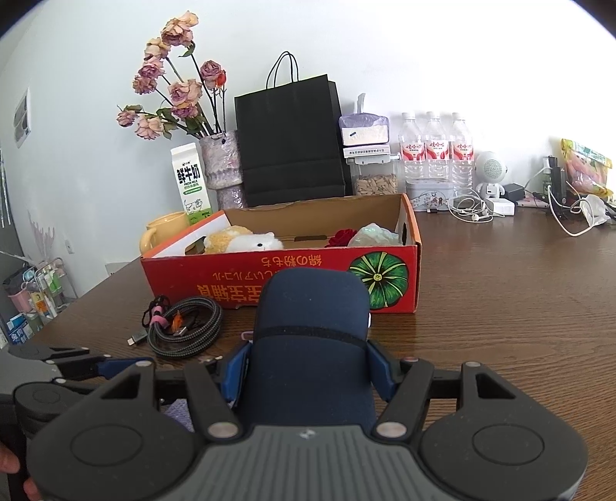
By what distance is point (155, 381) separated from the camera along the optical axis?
0.075 metres

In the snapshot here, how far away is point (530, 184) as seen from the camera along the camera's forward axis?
22.18 inches

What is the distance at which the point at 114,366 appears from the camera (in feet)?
0.600

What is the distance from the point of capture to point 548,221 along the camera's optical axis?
1.447ft

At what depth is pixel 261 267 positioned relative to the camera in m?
0.278

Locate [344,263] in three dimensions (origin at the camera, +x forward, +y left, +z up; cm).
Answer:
(25.3, -3.2, 1.3)

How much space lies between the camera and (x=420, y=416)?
61 mm

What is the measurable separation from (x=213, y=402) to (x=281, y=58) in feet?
2.652

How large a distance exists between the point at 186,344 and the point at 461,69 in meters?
0.810

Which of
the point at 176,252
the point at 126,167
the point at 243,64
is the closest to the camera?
the point at 176,252

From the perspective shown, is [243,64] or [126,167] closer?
[243,64]

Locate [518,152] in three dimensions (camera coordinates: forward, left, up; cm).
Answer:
(54.7, -55.0, 32.8)

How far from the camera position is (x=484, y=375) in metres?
0.075

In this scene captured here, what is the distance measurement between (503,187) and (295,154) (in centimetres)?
53.0

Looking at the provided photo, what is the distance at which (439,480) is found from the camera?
0.127 ft

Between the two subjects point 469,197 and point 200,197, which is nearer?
point 469,197

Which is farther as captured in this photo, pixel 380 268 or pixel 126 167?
pixel 126 167

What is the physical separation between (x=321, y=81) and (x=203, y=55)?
1.469 ft

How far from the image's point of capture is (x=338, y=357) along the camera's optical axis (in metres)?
0.111

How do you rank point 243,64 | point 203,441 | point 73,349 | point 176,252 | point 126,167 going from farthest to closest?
1. point 126,167
2. point 243,64
3. point 176,252
4. point 73,349
5. point 203,441

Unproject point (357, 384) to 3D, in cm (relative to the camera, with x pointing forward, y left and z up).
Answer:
(10.7, -1.9, -4.2)

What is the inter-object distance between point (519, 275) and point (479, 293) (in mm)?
81

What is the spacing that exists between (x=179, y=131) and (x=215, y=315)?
78.9 cm
